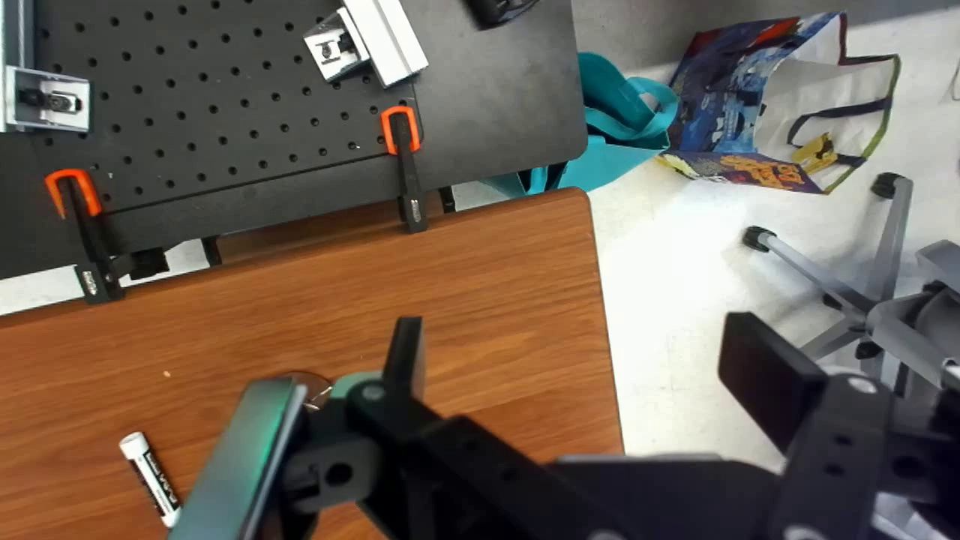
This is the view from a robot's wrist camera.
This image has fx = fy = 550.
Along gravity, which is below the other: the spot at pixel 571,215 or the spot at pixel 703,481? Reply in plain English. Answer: Of the spot at pixel 571,215 and the spot at pixel 703,481, the spot at pixel 571,215 is lower.
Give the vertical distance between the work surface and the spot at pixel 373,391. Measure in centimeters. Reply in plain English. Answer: The spot at pixel 373,391 is 38.0 centimeters above the work surface.
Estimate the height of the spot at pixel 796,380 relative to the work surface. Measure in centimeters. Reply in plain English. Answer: The spot at pixel 796,380 is 39.1 centimeters above the work surface.
